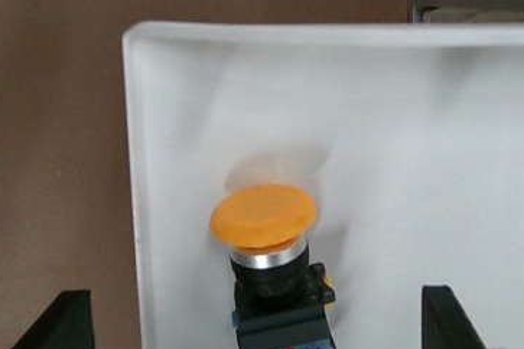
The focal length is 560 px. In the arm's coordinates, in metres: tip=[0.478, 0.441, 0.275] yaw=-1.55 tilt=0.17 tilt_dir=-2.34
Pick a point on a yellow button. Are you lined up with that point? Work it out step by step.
Yellow button: at (269, 289)
Where the gripper would land: (250, 234)
Offset right in the image ≈ 0.006 m
Offset up in the image ≈ -0.023 m
Image right, in the arm's axes = (cos(yaw), sin(yaw)) = (cos(-1.55), sin(-1.55)) = (0.021, -1.000)
Image up, in the arm's axes = (-sin(yaw), cos(yaw)) = (1.000, 0.021)
Move = offset right * image right + offset up * image up = 0.006 * (0.021, -1.000) + (-0.023) * (1.000, 0.021) = (-0.023, -0.006) m
New position = tip + move = (0.478, 0.441) + (-0.023, -0.006) = (0.455, 0.435) m
Distance to move = sqrt((-0.023)^2 + (-0.006)^2) = 0.024 m
Lined up (within 0.02 m)? 0.024 >= 0.02, so no
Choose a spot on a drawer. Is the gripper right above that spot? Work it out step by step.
Drawer: at (464, 166)
Where the gripper would land: (250, 234)
Offset right in the image ≈ 0.089 m
Offset up in the image ≈ 0.012 m
Image right, in the arm's axes = (cos(yaw), sin(yaw)) = (cos(-1.55), sin(-1.55)) = (0.021, -1.000)
Image up, in the arm's axes = (-sin(yaw), cos(yaw)) = (1.000, 0.021)
Move = offset right * image right + offset up * image up = 0.089 * (0.021, -1.000) + 0.012 * (1.000, 0.021) = (0.014, -0.089) m
New position = tip + move = (0.478, 0.441) + (0.014, -0.089) = (0.492, 0.352) m
Distance to move = sqrt(0.014^2 + (-0.089)^2) = 0.090 m
Lined up (within 0.02 m)? 0.090 >= 0.02, so no
